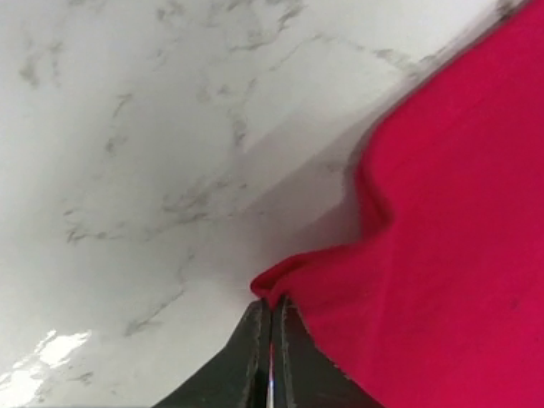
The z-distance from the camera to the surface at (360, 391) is 8.6 cm.
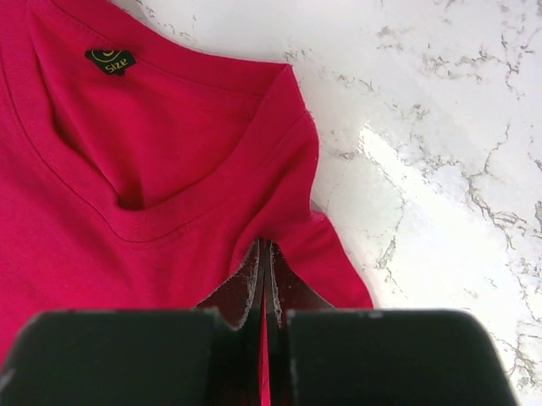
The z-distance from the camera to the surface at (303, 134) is 13.9 cm.
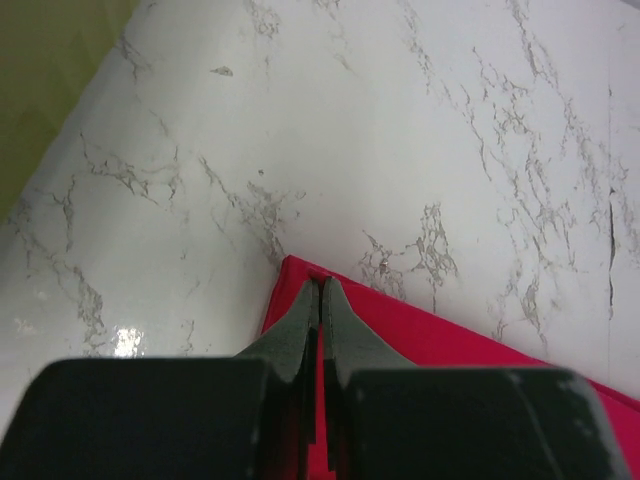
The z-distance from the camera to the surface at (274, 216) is 21.9 cm.
